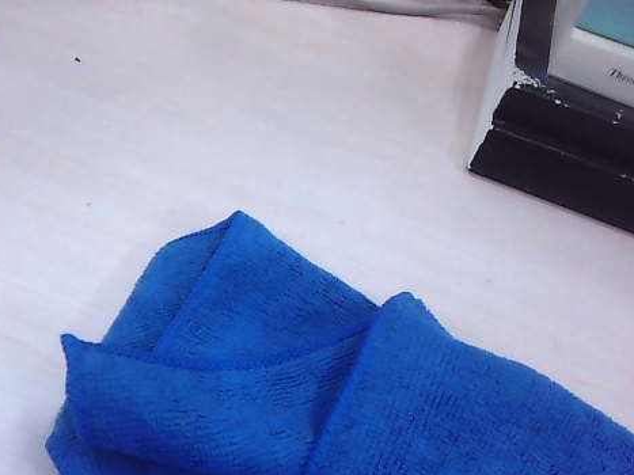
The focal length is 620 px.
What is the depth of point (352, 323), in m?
0.227
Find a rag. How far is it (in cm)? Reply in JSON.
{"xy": [357, 460], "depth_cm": 18.1}
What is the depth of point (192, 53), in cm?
37.3
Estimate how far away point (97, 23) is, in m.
0.374
